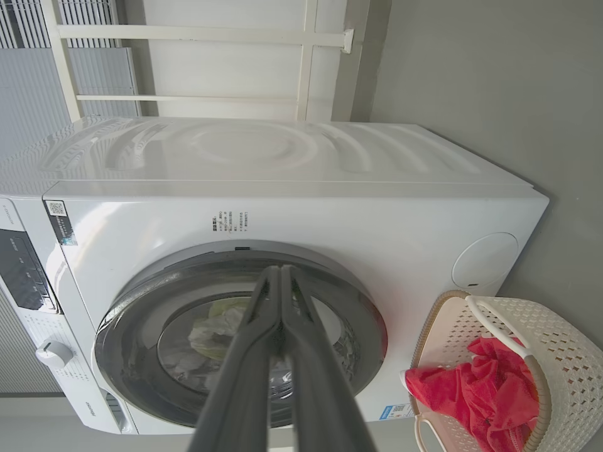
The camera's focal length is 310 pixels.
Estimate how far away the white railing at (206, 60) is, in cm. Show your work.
Physical span ≈ 75.3 cm
Edges: (54, 60), (311, 60)
Span in pixels = 311 − 54 = 257 px
Depth = focal length × physical span / span in pixels = 310 × 75.3 / 257 = 90.8 cm
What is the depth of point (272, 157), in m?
0.50
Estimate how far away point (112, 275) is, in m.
0.42
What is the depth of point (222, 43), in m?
0.95
